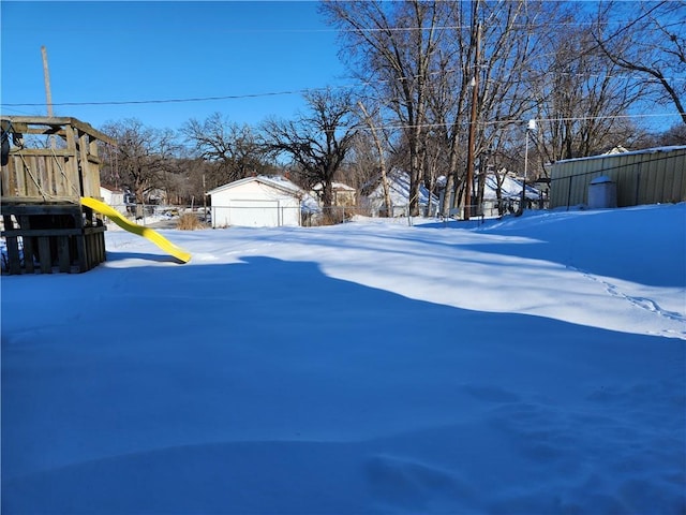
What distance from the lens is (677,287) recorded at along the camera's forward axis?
4715 millimetres

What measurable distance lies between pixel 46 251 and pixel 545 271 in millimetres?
7434

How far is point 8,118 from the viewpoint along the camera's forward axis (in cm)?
598

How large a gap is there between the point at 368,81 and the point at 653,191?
58.7ft

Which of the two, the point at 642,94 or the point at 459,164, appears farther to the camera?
the point at 459,164

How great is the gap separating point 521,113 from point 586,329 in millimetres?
26753

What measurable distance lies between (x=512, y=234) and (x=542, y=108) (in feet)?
72.4

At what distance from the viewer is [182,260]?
6.95m

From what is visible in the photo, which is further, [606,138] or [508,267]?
[606,138]

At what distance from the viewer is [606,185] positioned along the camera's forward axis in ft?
50.5

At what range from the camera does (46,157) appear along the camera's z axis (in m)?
6.31

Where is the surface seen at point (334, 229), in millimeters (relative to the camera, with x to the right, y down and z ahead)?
(-289, -1020, 14625)

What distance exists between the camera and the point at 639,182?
15.2 m

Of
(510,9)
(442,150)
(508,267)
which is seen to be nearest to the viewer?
(508,267)

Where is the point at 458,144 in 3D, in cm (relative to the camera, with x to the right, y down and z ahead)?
(727, -713, 2569)

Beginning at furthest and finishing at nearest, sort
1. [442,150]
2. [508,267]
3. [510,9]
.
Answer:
[442,150] → [510,9] → [508,267]

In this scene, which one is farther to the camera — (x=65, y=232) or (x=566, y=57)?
(x=566, y=57)

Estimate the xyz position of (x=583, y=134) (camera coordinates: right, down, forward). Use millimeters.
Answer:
(17822, -9090, 30156)

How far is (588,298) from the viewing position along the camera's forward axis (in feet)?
14.1

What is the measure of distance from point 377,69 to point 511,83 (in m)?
8.35

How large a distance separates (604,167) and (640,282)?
14.1m

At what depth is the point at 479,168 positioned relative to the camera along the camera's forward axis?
1252 inches

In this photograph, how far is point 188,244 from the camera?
31.9 feet
